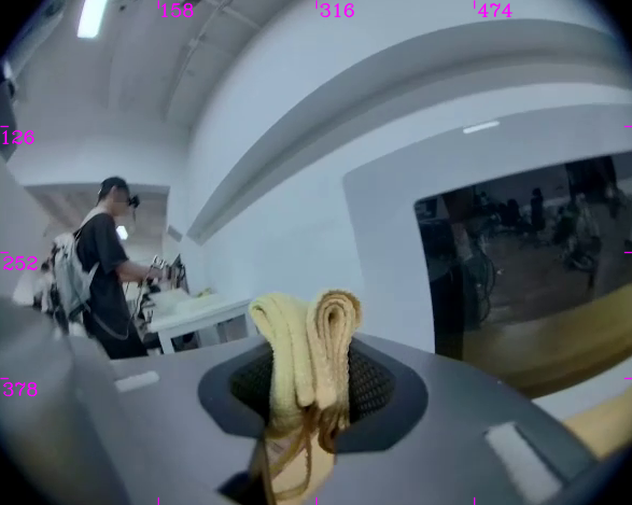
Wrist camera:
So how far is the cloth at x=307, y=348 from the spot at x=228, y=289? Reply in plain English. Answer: That's roughly 55.1 in.
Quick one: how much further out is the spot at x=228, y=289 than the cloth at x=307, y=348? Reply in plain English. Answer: The gap is 46.1 in.
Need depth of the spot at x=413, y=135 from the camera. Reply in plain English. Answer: Roughly 15.9 in.
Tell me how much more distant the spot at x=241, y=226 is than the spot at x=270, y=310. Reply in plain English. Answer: The gap is 37.3 in.
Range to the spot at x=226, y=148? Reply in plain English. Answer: It's about 31.1 in away.
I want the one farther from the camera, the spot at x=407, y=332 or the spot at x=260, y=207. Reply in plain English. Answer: The spot at x=260, y=207 is more distant.
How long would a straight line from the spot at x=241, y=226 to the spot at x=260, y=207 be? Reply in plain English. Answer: Around 9.6 in.
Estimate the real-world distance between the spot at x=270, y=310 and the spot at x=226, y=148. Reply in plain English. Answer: My estimate is 42.4 in.
